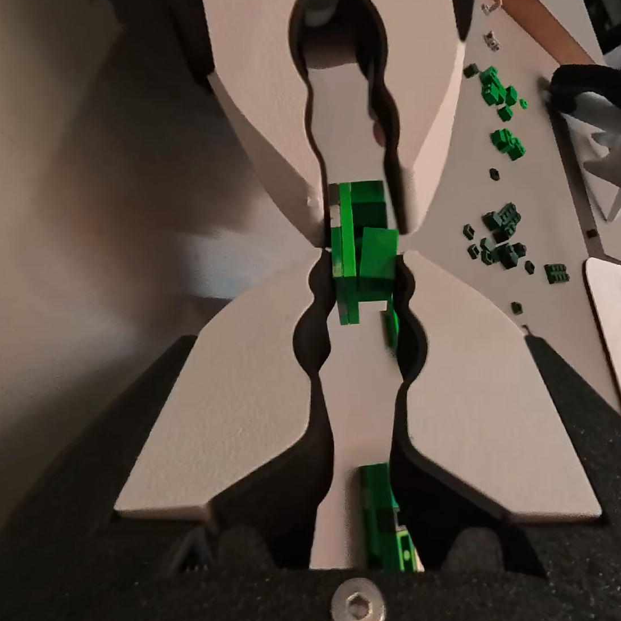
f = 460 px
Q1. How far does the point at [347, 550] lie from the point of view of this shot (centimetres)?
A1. 17.5

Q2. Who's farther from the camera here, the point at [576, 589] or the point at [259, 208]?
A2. point at [259, 208]

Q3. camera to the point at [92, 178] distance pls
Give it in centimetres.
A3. 15.7

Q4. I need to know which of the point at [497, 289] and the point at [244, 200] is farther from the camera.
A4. point at [497, 289]

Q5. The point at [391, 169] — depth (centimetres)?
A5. 12.7

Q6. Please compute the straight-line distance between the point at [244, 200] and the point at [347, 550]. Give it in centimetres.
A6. 14.2

